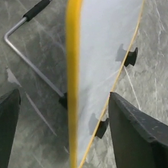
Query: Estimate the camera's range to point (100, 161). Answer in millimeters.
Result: That's 299mm.
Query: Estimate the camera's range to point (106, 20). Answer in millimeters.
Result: That's 155mm.
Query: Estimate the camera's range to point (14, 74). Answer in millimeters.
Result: That's 255mm.
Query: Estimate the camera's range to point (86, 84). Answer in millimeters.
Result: That's 154mm.
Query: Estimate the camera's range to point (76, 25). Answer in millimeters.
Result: That's 101mm.
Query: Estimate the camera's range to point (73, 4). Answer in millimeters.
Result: That's 95mm.
